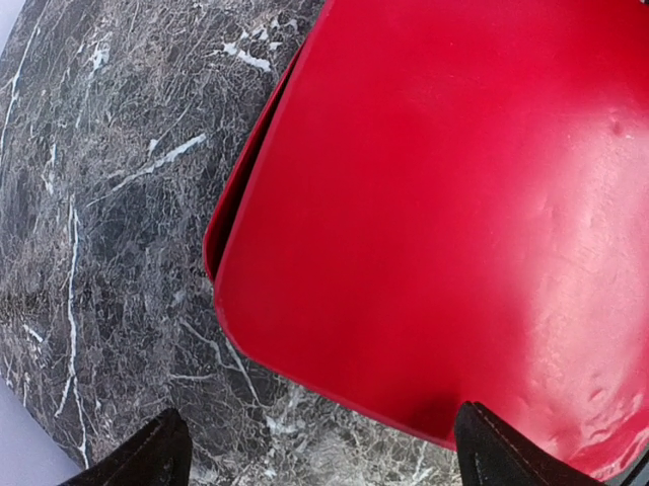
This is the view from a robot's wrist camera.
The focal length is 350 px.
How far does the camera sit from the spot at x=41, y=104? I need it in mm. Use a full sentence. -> The distance from the camera to the spot at x=41, y=104 is 238 mm.
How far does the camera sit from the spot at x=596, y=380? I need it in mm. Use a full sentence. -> The distance from the camera to the spot at x=596, y=380 is 85 mm.
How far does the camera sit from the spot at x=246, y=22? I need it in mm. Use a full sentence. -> The distance from the camera to the spot at x=246, y=22 is 182 mm.
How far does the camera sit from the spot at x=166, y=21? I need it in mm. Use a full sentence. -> The distance from the camera to the spot at x=166, y=21 is 197 mm.
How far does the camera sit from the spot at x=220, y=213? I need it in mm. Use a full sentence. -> The distance from the camera to the spot at x=220, y=213 is 128 mm.
